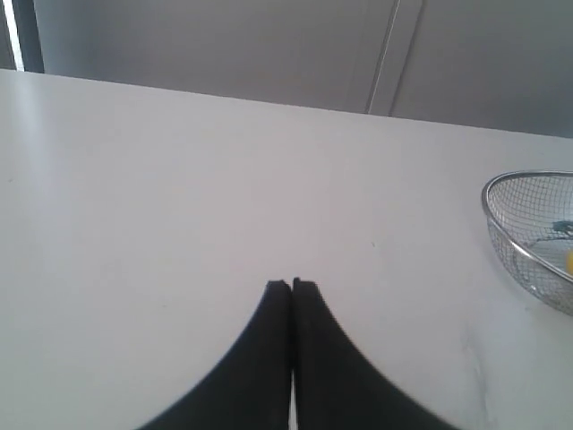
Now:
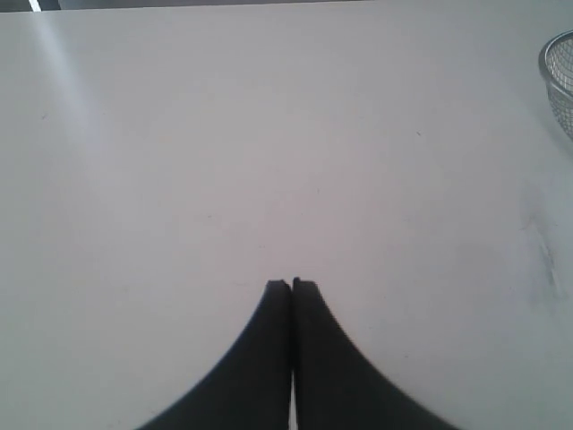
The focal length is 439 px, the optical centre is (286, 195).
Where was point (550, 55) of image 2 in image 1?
[491, 192]
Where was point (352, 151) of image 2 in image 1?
[312, 253]
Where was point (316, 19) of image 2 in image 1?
[289, 120]
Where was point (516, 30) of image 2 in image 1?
[462, 158]
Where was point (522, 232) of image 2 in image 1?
[460, 354]
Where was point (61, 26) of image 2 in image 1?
[43, 89]
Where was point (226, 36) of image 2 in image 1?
[204, 123]
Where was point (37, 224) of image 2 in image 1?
out of view
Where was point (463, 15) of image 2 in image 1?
[418, 137]
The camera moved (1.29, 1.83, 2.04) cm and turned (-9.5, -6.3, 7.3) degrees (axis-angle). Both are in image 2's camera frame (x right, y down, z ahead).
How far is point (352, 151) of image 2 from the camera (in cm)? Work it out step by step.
Same point in image 1: (312, 253)
Lens distortion: small
Corrected for the turn = (312, 253) rotated by (9.5, 6.3, -7.3) degrees = (363, 173)
Shift in y = 173 − 151 = 22 px
Pixels from centre = 173 − 195 = -22 px
Depth = (focal length × move down − pixels from centre × move ahead) / shift = (439 × 1.83 − (-22) × 2.04) / 22 = (803.37 − (-44.88)) / 22 = 848.25 / 22 = 38.6 cm
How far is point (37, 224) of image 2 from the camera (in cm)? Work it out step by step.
Same point in image 1: out of view, so can't triangulate
Estimated depth ≈ 31.3 cm
